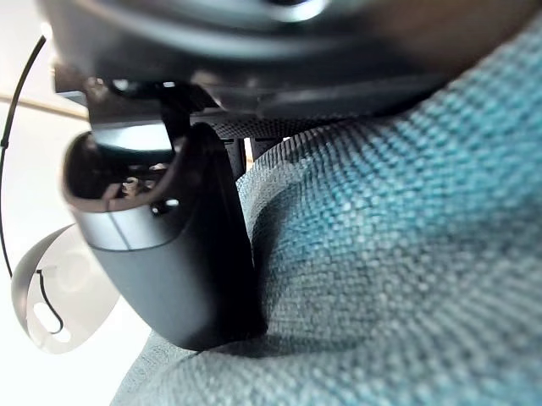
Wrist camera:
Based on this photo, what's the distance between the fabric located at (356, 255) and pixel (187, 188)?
approx. 39mm
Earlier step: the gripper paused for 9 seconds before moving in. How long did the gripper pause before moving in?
The gripper paused for 9 seconds.
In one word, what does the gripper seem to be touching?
Fabric
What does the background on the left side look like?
Bright white and plain
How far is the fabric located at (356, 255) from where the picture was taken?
approx. 55mm
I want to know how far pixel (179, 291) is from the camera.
approx. 63mm
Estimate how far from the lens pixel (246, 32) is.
approx. 43mm
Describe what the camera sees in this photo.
A dark gripper part with a silvery band hangs down close to the camera, beside a large piece of woven blue-grey material. On the left, a rounded pale object with a dark rim and a thin black cable show against a bright white background.
